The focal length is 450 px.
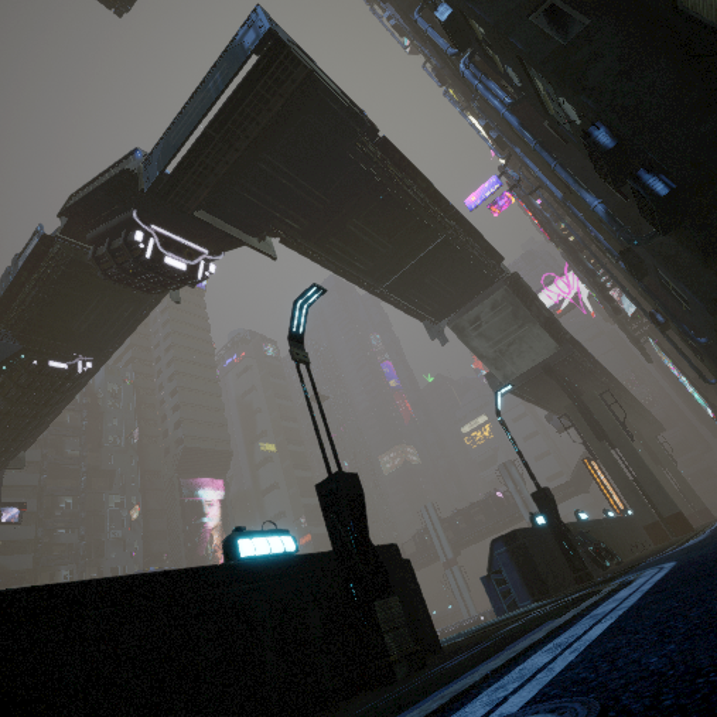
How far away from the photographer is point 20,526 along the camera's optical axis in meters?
49.0

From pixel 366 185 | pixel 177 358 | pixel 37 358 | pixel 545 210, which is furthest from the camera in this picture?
pixel 177 358

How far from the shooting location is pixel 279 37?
11288mm

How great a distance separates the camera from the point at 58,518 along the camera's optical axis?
55067 mm

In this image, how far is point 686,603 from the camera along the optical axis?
3.31 metres

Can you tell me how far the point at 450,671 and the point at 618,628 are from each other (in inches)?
92.1

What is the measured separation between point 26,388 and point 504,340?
1037 inches

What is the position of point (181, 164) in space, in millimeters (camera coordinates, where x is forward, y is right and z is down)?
(13209, -5305, -5837)

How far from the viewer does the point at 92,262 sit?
17423 millimetres

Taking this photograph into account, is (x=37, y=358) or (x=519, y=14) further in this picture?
(x=37, y=358)

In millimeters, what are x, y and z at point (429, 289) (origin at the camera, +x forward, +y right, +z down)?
(23434, 3658, -3677)

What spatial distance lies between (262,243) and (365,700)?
15216 mm

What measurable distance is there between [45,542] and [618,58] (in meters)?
66.0

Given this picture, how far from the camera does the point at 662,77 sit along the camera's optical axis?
6.90 meters

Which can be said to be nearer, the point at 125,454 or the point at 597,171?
the point at 597,171

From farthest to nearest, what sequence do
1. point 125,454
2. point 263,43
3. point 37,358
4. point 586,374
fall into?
point 125,454 > point 586,374 > point 37,358 > point 263,43

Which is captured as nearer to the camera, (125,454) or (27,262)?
(27,262)

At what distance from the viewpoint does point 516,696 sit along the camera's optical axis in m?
2.53

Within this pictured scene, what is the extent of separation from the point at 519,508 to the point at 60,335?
189 feet

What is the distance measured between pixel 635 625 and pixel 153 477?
2980 inches

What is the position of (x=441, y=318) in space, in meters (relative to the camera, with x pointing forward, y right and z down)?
(26.22, 4.82, -2.38)

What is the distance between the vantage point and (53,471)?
58606 millimetres

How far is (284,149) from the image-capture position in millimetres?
14495
